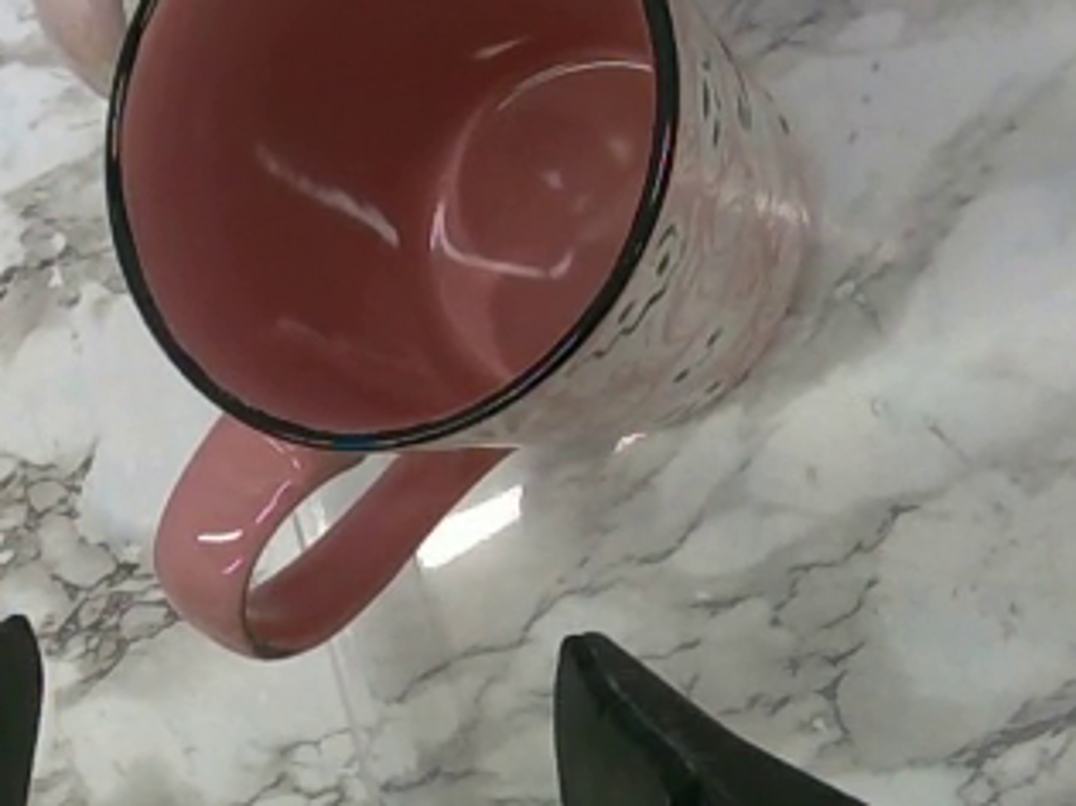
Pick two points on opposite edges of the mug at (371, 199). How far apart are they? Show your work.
Actual size ≈ 8.6 cm
Opposite edges: (152, 334), (688, 6)
Size in pixels = √((688 − 152)² + (334 − 6)²) = 628 px
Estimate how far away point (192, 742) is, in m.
0.346
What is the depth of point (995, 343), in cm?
25.8
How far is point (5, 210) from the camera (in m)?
0.359
